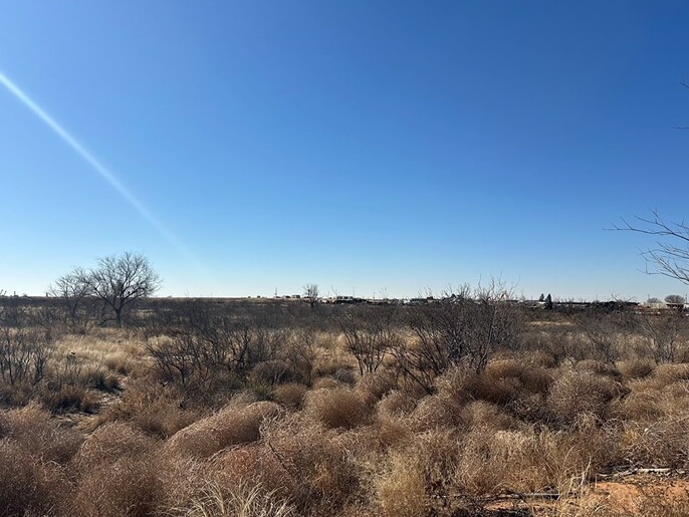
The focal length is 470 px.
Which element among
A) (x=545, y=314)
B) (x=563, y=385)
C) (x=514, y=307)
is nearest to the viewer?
(x=563, y=385)

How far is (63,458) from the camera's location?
20.6ft

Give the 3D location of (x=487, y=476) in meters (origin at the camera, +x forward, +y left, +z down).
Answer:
(5.31, -1.62, 2.47)

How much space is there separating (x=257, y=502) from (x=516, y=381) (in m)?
6.81

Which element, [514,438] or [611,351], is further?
[611,351]

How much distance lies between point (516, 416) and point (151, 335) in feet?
62.4

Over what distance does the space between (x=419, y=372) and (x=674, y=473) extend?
685 centimetres

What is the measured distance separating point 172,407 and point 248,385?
101 inches

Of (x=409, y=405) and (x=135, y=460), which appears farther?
(x=409, y=405)

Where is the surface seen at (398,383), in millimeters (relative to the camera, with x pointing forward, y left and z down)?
(10981, -1257, 2929)

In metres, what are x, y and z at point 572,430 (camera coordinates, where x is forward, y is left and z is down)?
(7.06, -3.46, 2.60)

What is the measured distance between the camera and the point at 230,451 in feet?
19.4

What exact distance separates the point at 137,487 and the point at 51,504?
2.78 ft

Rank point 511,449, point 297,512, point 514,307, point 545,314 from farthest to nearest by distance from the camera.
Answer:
point 545,314, point 514,307, point 511,449, point 297,512

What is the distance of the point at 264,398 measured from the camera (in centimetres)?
1077

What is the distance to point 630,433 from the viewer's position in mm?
6597

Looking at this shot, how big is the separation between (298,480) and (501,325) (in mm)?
8536

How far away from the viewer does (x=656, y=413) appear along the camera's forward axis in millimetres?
8064

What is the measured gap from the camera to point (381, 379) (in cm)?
1079

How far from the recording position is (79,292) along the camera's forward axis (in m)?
43.7

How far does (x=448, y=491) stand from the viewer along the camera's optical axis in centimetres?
503

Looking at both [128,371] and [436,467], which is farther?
[128,371]

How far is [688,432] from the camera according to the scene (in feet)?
19.3
